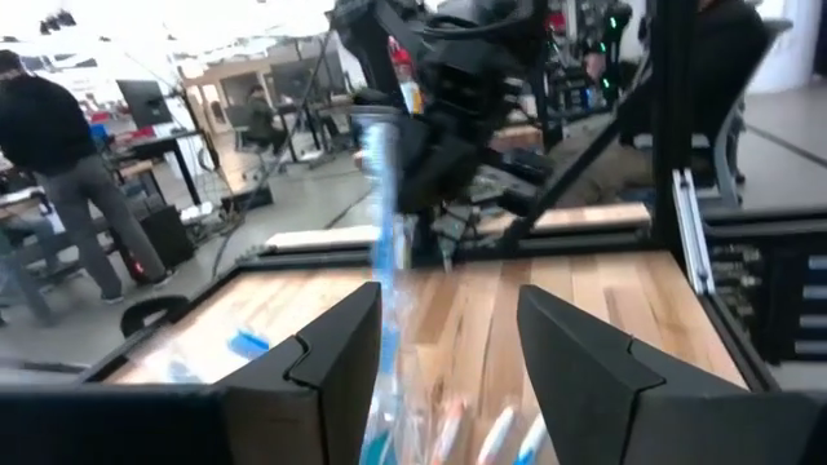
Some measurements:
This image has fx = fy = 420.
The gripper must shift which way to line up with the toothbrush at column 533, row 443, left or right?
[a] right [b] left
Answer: [a] right
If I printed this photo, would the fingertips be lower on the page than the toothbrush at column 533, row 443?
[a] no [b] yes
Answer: [a] no
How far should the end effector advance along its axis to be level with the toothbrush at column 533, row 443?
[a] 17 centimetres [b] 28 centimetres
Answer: [a] 17 centimetres
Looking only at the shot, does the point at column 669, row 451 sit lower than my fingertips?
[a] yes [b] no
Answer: [a] yes
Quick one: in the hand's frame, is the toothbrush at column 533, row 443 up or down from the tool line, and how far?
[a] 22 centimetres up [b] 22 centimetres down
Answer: [b] 22 centimetres down
